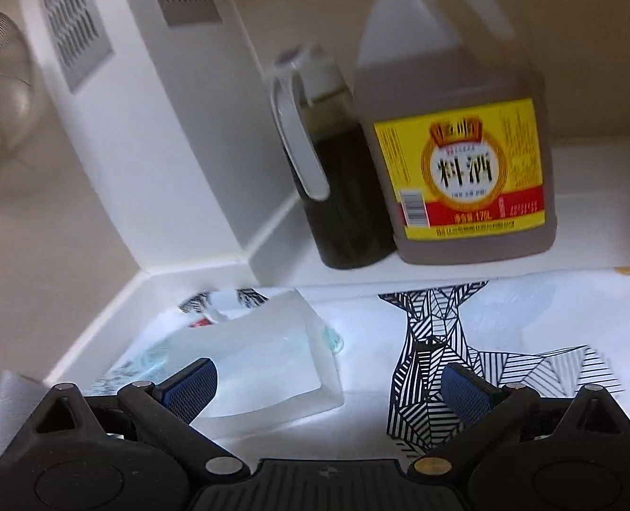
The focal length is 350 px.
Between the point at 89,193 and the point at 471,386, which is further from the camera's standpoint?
the point at 89,193

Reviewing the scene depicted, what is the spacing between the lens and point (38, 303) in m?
0.281

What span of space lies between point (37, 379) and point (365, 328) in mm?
313

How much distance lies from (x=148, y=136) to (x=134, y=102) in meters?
0.034

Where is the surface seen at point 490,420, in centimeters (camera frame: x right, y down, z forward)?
(4.0, 3.7, 6.8)

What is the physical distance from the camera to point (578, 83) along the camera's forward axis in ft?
0.813

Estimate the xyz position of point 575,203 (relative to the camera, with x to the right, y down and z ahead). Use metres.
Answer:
(0.252, -0.056, 0.276)

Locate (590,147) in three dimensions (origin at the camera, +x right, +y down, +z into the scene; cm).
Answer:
(27.7, -11.7, 26.9)

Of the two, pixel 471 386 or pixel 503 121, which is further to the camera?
pixel 503 121

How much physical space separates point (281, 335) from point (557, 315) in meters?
0.184

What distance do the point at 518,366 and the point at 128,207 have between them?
1.189 feet

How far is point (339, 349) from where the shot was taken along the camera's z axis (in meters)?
0.225

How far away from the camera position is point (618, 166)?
25.6cm

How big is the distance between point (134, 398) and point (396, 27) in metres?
0.260

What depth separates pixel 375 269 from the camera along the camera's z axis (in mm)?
320

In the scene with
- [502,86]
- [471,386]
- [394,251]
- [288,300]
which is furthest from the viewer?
[394,251]

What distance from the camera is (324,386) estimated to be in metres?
0.202

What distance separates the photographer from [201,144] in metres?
0.283

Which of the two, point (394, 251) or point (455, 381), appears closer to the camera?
point (455, 381)

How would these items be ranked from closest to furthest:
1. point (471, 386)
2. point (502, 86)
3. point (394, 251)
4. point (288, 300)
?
point (471, 386)
point (502, 86)
point (288, 300)
point (394, 251)

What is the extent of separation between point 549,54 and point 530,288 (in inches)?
9.48

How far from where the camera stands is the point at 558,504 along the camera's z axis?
0.036 m

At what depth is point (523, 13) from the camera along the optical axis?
0.771 ft
